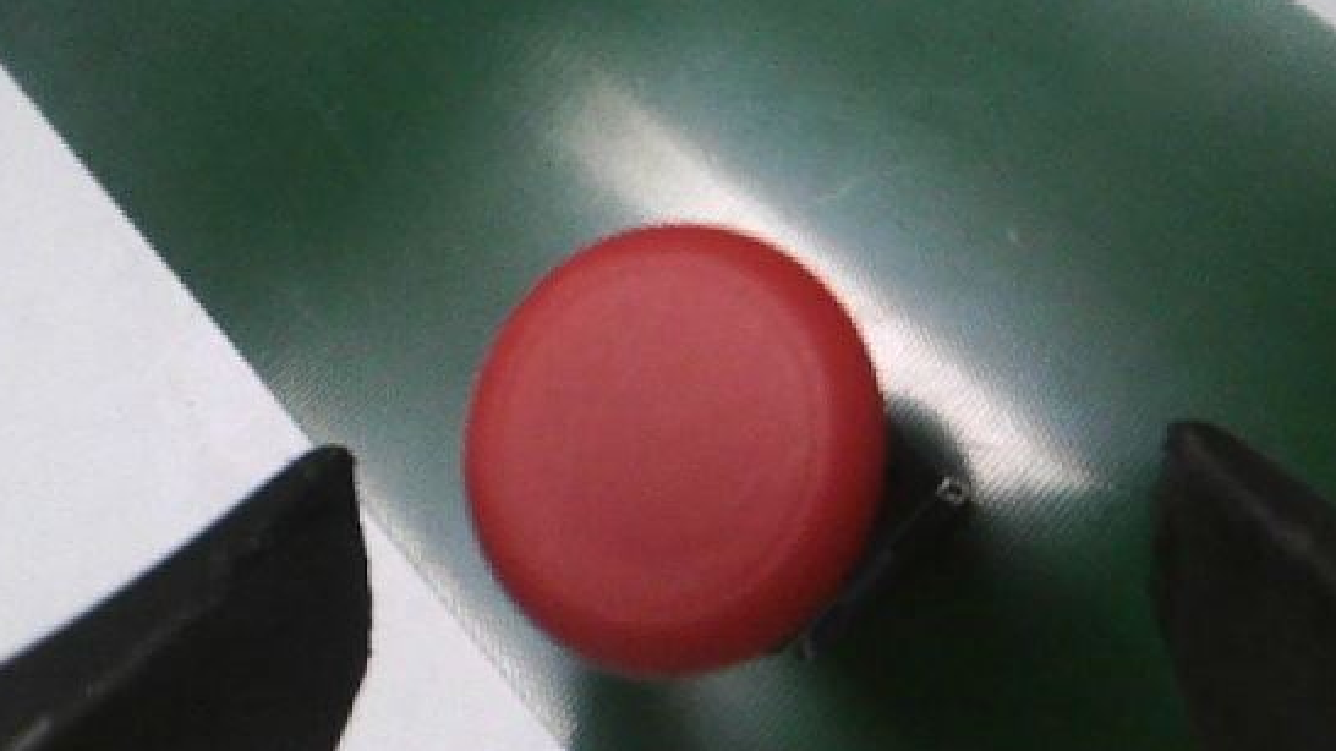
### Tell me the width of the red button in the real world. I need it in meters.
About 0.033 m across.

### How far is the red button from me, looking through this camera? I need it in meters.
0.092 m.

